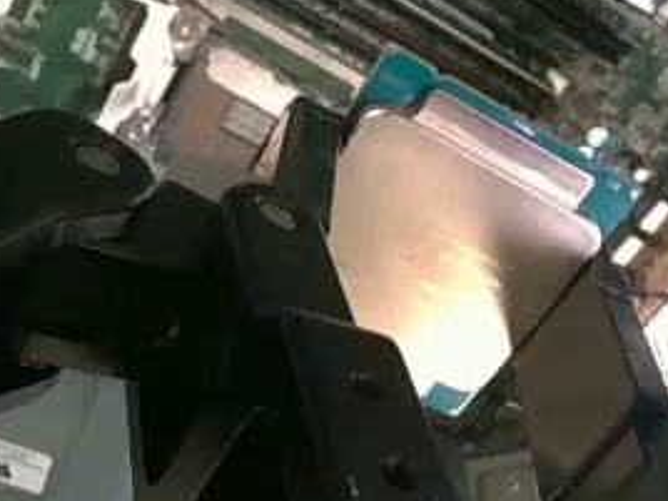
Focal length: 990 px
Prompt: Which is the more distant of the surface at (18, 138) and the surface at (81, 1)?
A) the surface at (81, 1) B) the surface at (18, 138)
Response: A

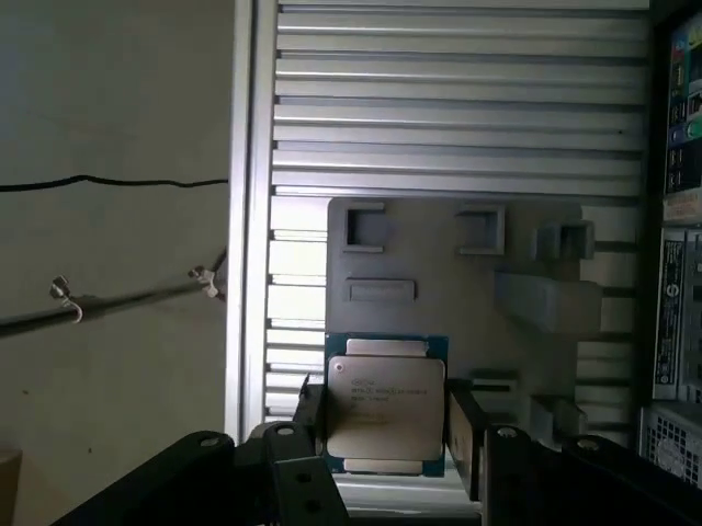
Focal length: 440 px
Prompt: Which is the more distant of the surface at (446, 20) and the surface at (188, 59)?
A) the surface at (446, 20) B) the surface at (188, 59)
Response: B

